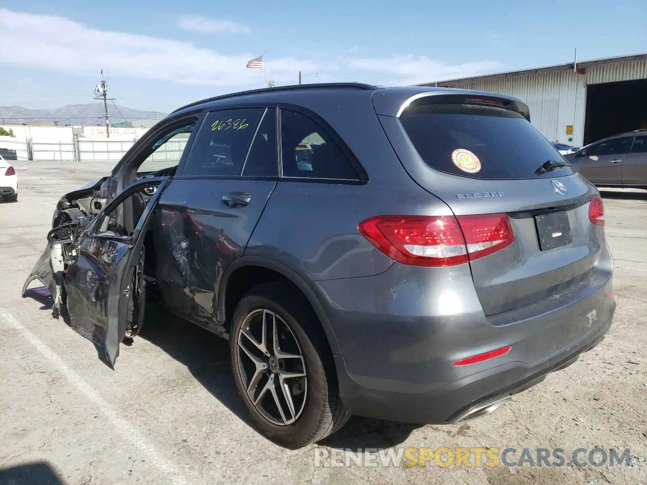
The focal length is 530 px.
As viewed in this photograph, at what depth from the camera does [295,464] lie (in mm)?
2650

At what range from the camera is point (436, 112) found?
2635 mm

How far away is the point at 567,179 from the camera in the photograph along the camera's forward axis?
2.83 m

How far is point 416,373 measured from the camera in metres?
2.18

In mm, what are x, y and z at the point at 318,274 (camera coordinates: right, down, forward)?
(-25, 144, 2391)

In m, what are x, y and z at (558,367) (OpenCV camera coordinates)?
(1.12, 0.60, 2.54)

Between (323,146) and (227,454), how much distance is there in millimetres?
1655

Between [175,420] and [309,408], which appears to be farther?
[175,420]

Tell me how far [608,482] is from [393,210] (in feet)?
5.37

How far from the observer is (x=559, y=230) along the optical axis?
8.46ft

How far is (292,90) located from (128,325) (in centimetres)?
202

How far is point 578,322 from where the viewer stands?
8.50 feet

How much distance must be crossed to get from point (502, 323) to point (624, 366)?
196 cm

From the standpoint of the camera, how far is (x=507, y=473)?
2574 millimetres

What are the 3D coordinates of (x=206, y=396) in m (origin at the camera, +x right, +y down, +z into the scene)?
(-0.74, 0.97, 3.37)

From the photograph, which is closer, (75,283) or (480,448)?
(480,448)

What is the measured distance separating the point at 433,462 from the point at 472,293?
1019mm

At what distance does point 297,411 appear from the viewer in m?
2.67

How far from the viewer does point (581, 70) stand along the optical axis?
79.4 feet

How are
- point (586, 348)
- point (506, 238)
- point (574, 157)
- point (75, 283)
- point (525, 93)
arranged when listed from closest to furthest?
point (506, 238) < point (586, 348) < point (75, 283) < point (574, 157) < point (525, 93)

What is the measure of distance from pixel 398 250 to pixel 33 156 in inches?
1779

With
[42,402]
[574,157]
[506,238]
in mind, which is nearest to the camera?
[506,238]
